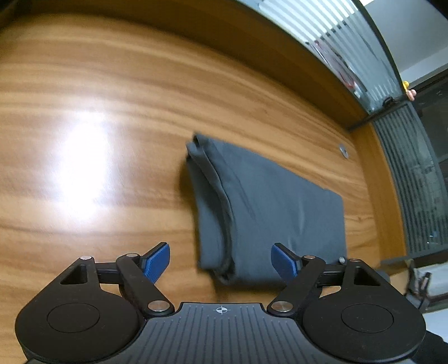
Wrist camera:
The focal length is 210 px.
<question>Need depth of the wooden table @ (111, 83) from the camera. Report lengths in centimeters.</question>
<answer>21.6</answer>
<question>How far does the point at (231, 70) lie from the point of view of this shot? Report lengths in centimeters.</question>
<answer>37.2</answer>
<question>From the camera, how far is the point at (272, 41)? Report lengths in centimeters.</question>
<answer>36.9</answer>
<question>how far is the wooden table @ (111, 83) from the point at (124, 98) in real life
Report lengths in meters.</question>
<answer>0.031</answer>
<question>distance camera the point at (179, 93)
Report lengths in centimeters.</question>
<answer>27.5</answer>
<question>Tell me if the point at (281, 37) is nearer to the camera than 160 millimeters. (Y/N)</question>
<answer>N.</answer>
